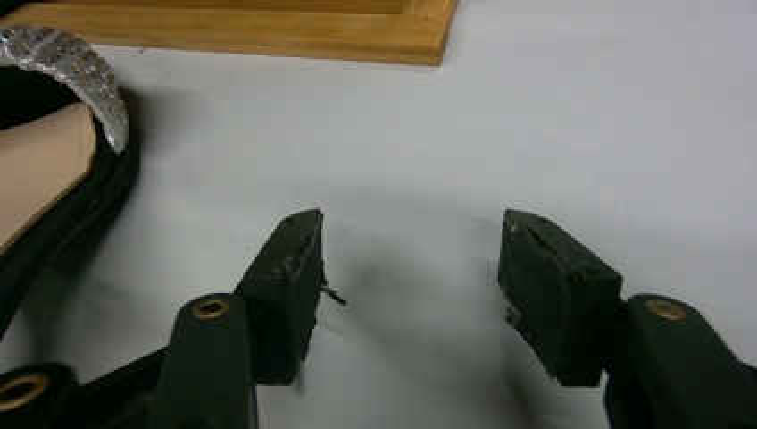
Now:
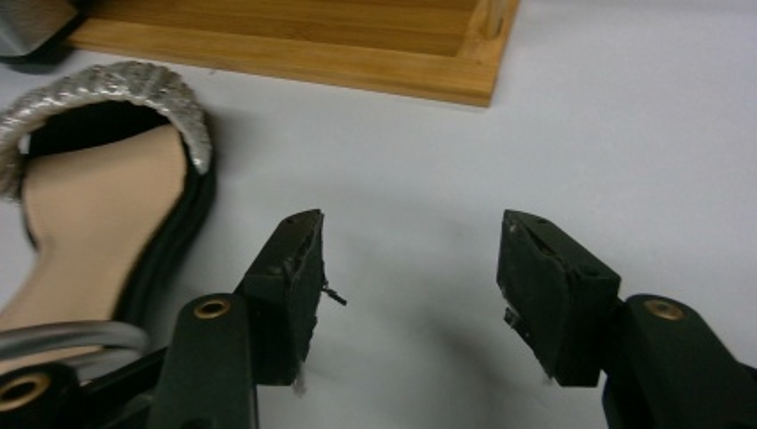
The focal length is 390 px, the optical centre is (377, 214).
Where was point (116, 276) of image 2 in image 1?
out of view
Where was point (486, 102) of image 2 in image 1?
[437, 60]
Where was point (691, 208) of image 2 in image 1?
[664, 154]
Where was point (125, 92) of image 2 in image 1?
[6, 53]
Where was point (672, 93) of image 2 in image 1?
[635, 39]
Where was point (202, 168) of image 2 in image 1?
[117, 146]
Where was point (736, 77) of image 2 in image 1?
[701, 19]
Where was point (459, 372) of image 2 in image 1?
[410, 355]
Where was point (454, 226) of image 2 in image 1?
[403, 191]
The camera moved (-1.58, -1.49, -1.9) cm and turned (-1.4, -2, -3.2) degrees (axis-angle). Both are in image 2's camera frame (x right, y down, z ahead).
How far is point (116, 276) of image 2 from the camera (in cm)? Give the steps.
Match in image 1: out of view, so can't triangulate
Depth ≈ 12.0 cm
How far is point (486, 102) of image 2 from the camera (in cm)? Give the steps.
Match in image 1: (437, 60)
Lens distortion: small
With the camera's turn undone = (437, 60) rotated by (1.4, 2, 3.2) degrees = (461, 52)
Disparity in y = 52 − 102 = -50 px
Pixels from centre = 52 − 214 = -162 px
Depth = (focal length × move down − pixels from centre × move ahead) ÷ disparity = (390 × (-1.49) − (-162) × (-1.9)) ÷ (-50) = (-581.1 − 307.8) ÷ (-50) = -888.9 ÷ (-50) = 17.8 cm
